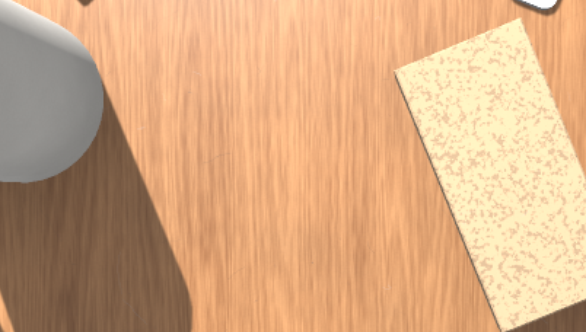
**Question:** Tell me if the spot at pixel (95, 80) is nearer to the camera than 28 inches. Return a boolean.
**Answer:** true

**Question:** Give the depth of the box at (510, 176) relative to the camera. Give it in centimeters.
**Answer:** 30.7

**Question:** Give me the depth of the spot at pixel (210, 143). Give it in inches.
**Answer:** 13.6

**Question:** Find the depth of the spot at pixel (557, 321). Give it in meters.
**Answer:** 0.322

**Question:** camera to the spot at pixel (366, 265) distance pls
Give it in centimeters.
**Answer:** 33.5

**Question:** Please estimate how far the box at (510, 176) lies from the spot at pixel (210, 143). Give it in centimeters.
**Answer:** 12.6

